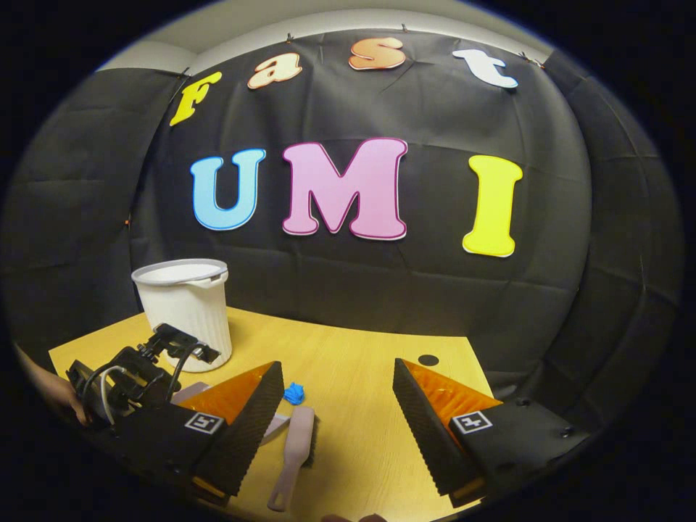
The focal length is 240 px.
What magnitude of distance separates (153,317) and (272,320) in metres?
0.372

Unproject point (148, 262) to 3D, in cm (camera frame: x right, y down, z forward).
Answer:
(-84.8, 0.1, 72.0)

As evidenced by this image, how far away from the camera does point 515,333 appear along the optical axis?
542 millimetres

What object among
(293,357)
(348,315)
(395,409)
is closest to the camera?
(395,409)

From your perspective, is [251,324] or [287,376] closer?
[287,376]

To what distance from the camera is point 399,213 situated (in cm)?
53.3

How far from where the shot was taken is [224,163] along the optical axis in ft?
1.969

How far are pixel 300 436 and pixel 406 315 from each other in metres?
0.460

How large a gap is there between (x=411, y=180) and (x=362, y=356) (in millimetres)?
479

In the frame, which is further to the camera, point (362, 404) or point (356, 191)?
point (356, 191)

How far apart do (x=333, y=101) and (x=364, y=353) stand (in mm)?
758

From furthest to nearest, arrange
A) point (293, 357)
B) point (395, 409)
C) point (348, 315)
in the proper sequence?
point (348, 315)
point (293, 357)
point (395, 409)

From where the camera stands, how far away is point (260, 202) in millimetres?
604

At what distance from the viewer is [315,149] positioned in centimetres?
53.6

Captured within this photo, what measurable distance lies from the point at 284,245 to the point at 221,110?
631 millimetres

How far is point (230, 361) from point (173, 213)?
660 millimetres

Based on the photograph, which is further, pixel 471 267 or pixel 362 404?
pixel 471 267

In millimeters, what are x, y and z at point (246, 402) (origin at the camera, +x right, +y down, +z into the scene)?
(-48, 77, 84)

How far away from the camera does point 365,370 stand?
42.5 cm

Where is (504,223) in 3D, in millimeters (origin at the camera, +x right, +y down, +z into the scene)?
(398, -110, 486)

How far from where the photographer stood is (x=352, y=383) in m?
0.383

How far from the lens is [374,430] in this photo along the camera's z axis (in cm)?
26.2

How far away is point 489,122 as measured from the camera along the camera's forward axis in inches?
17.29
